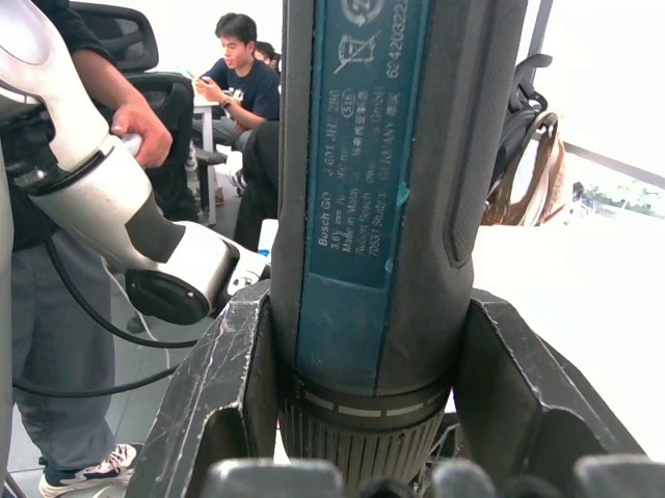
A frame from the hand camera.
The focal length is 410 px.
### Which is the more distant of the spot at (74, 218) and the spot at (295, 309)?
spot at (74, 218)

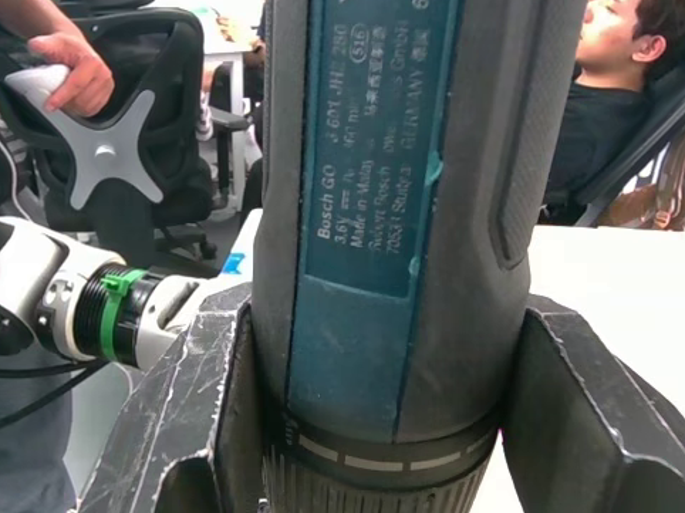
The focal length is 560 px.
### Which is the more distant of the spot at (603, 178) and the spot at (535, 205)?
spot at (603, 178)

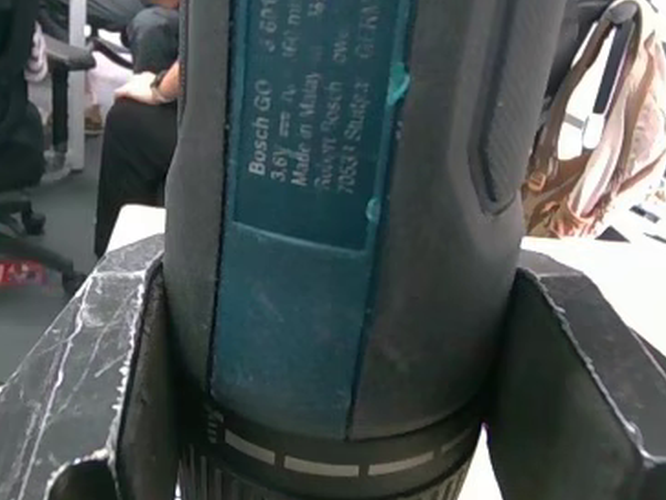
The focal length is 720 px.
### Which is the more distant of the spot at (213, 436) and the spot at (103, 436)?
spot at (213, 436)

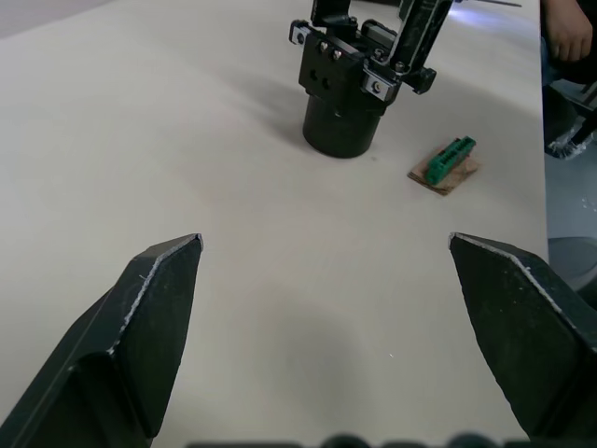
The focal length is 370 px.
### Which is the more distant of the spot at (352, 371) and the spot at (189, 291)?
spot at (352, 371)

